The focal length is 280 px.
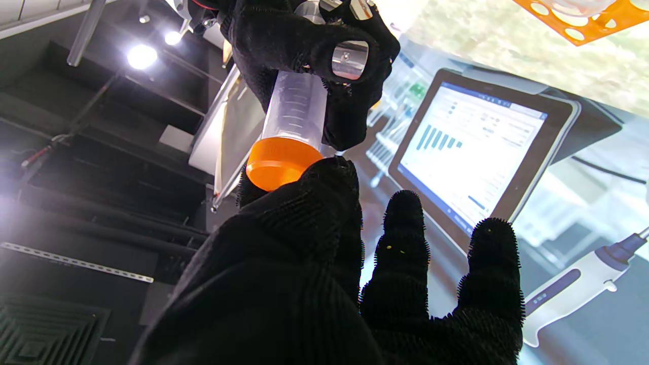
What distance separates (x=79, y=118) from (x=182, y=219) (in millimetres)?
1554

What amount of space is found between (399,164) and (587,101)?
1.408 feet

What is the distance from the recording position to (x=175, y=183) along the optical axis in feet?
10.095

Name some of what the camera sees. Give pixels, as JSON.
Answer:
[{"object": "tube", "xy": [296, 107]}, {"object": "cap", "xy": [274, 162]}]

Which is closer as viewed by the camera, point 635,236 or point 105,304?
point 635,236

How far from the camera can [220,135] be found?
1948 mm

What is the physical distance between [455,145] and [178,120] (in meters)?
3.967

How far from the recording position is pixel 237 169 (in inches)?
56.51

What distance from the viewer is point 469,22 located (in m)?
0.484

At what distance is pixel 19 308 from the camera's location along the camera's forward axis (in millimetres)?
1418

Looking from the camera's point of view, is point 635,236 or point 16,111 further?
point 16,111

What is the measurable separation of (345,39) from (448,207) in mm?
642

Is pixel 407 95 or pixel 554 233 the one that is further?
pixel 407 95

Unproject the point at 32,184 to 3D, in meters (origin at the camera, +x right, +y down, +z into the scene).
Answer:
(-2.303, 0.022, 2.164)

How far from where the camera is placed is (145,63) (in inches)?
148.41

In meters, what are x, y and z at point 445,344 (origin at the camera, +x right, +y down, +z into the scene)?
(0.038, 0.050, 0.085)

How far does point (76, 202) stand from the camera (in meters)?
2.238

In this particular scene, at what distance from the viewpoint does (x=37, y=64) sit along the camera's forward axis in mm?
3364
